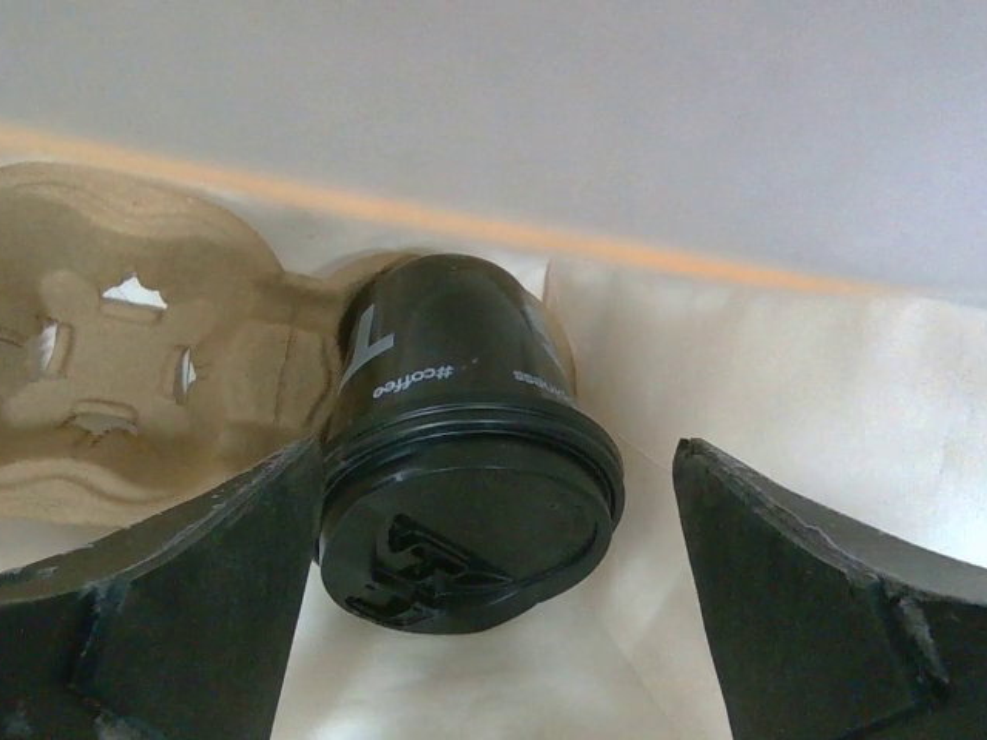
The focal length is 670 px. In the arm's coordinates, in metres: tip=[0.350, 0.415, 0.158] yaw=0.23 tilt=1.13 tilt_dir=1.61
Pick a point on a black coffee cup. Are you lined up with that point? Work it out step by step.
Black coffee cup: at (472, 470)
Going straight down, the gripper lands at: (497, 447)
Offset right in the image ≈ -0.006 m
Offset up in the image ≈ -0.005 m
Image right, in the arm's axes = (cos(yaw), sin(yaw)) = (cos(0.23), sin(0.23)) = (0.974, 0.228)
Image up, in the arm's axes = (-sin(yaw), cos(yaw)) = (-0.228, 0.974)
Move = offset right × image right + offset up × image up = -0.006 × (0.974, 0.228) + (-0.005) × (-0.228, 0.974) = (-0.005, -0.006) m
New position = tip + move = (0.350, 0.415) + (-0.005, -0.006) = (0.345, 0.409) m
Distance to move = √((-0.005)² + (-0.006)²) = 0.008 m
Lined up (within 0.02 m)? 0.008 < 0.02, so yes
